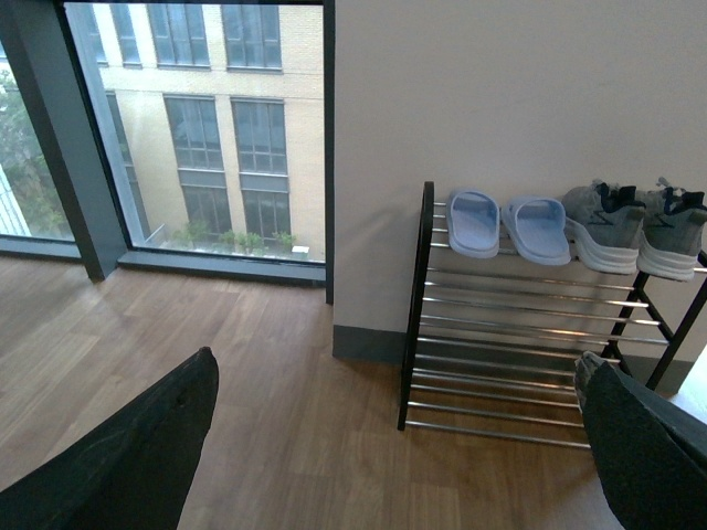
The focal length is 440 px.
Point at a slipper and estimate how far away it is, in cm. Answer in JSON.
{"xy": [534, 220], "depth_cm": 77.7}
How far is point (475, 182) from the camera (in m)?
0.86
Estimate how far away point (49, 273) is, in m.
1.54
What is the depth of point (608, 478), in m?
0.09
